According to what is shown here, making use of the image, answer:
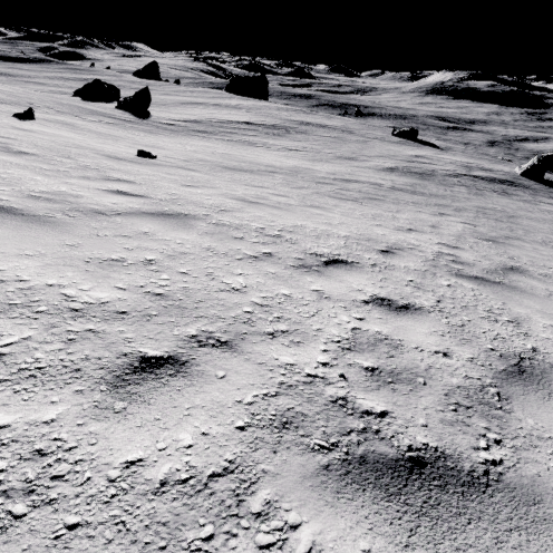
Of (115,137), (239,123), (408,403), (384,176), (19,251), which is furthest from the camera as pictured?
(239,123)

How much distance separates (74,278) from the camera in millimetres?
2544

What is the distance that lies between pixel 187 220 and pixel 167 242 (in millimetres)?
968

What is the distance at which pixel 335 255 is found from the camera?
4545mm

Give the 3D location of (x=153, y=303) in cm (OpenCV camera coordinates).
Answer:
(-83, 18, 247)

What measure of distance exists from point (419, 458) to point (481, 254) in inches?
244

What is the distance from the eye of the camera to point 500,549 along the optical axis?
1.38 m

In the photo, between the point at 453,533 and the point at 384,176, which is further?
the point at 384,176

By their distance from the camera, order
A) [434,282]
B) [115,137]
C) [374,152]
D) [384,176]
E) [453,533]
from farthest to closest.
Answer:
[374,152] > [384,176] > [115,137] > [434,282] > [453,533]

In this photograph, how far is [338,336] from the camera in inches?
105

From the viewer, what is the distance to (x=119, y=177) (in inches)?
251

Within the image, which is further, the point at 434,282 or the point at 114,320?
the point at 434,282

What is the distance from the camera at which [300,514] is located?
1316 millimetres

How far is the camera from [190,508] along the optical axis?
1.24 m

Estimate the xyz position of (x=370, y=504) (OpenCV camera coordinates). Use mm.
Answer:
(373, 891, 1423)

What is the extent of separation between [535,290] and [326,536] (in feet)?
18.0

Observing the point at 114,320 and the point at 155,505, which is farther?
the point at 114,320

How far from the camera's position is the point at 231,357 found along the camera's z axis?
210 cm

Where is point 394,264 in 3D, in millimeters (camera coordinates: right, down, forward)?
(1599, -166, 4753)

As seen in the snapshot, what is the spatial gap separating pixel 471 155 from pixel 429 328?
1512 inches

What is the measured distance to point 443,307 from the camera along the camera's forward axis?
370 centimetres

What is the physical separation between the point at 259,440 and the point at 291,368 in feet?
1.99

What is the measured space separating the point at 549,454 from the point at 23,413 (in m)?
2.62
